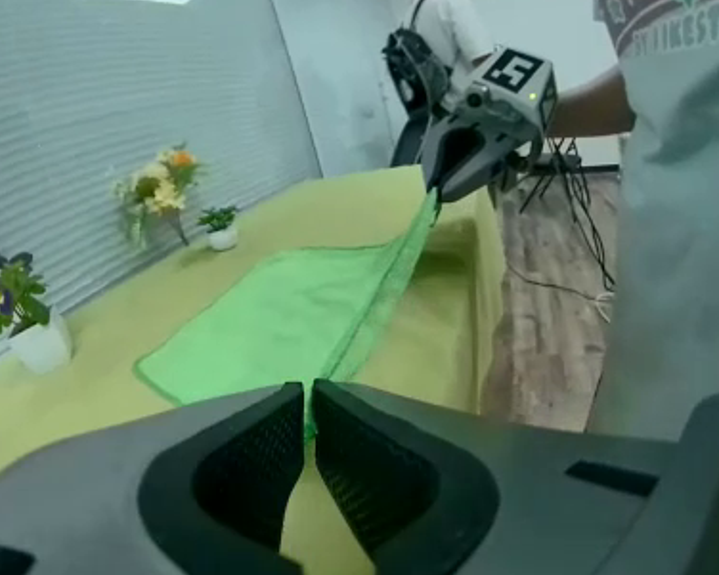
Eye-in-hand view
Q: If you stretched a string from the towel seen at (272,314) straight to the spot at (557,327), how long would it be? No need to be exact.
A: 134 cm
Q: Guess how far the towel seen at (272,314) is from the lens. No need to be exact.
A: 30 cm
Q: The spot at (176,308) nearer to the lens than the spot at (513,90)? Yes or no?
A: no
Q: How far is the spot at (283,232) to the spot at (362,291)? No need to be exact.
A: 29 cm
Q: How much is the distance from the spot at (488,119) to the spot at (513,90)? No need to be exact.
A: 4 cm
